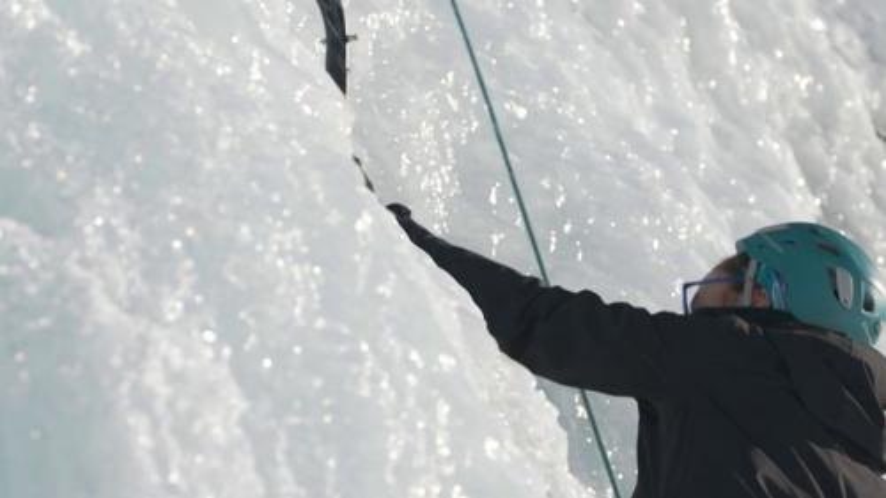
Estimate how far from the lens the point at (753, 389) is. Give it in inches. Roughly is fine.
121 in.
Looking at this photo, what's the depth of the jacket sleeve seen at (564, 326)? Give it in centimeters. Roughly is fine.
322 cm.
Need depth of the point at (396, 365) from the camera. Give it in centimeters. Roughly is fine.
266 cm.
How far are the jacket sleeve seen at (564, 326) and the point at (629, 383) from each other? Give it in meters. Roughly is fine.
0.13 m.
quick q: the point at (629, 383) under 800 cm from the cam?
Yes.
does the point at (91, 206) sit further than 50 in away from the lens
Yes.
